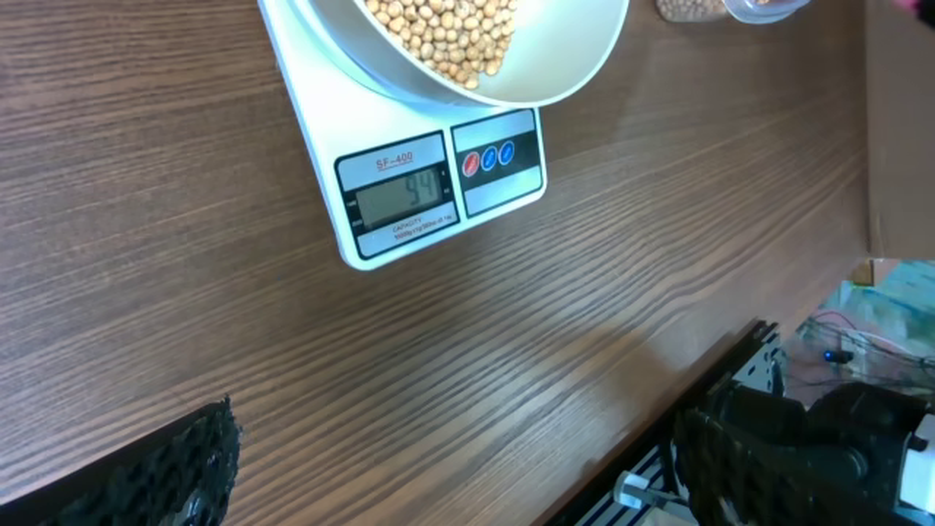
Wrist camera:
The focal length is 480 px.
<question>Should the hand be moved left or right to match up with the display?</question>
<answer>left</answer>
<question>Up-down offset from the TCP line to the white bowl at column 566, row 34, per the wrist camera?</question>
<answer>up by 7.2 cm</answer>
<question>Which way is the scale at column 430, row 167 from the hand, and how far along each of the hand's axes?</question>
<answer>left by 2.1 cm; up by 0.4 cm; forward by 19.3 cm</answer>
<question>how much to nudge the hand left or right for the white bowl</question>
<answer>right by 5.0 cm</answer>
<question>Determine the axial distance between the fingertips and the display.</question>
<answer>18.0 cm</answer>
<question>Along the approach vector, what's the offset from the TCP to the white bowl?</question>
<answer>19.9 cm</answer>
